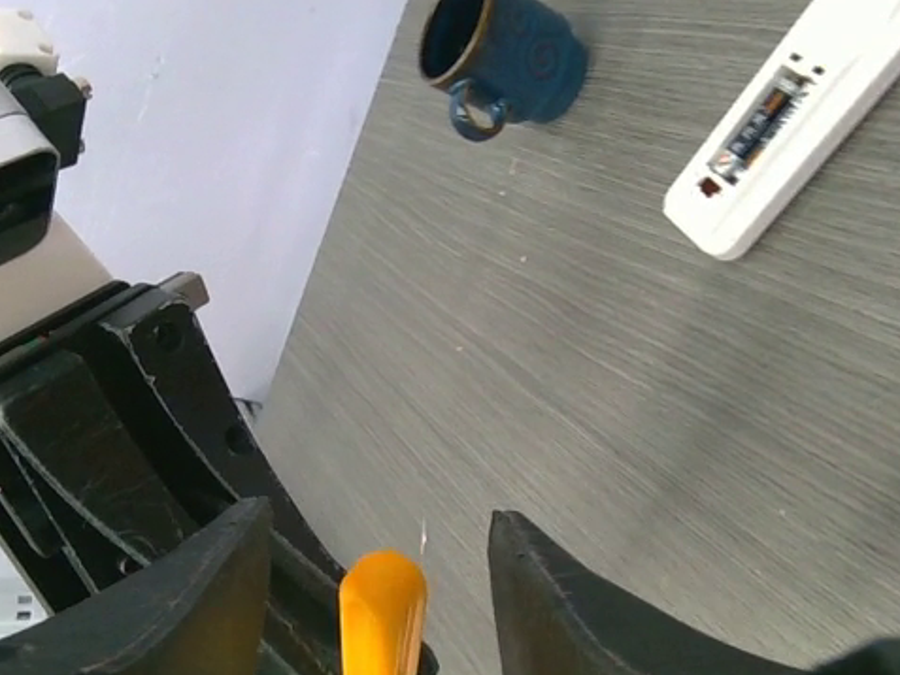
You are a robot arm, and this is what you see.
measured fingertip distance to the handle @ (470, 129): 313 mm
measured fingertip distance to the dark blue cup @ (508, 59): 323 mm
